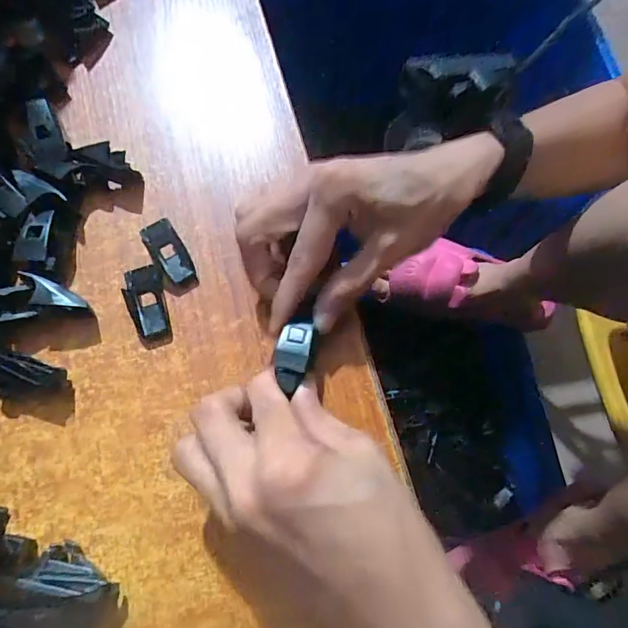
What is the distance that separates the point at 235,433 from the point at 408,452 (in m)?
0.462

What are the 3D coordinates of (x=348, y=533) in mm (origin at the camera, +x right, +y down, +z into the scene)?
(12, 76, 157)

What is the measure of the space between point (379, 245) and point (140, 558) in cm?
18.8

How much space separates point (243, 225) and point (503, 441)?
49.9 cm

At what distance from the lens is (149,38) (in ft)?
1.036

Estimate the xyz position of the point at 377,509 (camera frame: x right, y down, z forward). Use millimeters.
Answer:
(23, 69, 160)

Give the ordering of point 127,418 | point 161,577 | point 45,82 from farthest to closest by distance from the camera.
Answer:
point 45,82, point 127,418, point 161,577

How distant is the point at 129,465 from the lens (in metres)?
0.227

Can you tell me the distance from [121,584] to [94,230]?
0.624ft

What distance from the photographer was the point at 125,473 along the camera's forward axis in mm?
226

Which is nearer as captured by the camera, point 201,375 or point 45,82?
point 201,375

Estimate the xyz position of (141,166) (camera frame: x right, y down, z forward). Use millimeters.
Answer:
(-107, -91, 278)

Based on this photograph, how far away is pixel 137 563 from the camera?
8.43 inches

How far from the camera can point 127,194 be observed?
27.4 centimetres

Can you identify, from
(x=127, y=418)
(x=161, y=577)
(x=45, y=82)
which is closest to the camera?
(x=161, y=577)

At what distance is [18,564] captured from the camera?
204 millimetres

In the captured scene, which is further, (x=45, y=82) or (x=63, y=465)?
(x=45, y=82)

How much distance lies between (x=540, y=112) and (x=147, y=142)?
0.263 metres

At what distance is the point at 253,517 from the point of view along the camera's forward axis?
0.162 metres

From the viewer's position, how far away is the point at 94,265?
261 mm

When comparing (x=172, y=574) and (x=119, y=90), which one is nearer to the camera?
(x=172, y=574)

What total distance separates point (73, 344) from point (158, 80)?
0.187 meters

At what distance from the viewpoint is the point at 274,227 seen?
225 mm
